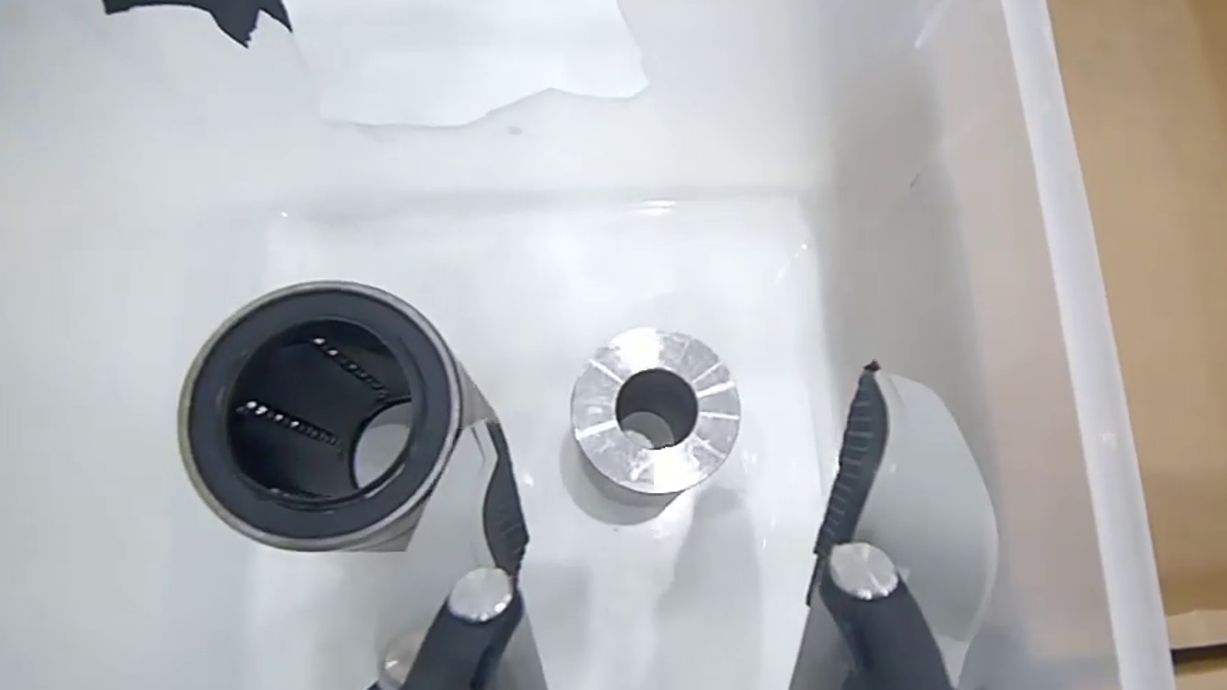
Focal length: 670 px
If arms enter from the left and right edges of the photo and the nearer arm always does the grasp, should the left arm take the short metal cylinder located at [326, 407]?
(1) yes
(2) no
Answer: (1)
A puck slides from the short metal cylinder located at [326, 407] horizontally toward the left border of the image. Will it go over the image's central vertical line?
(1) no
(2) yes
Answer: (1)
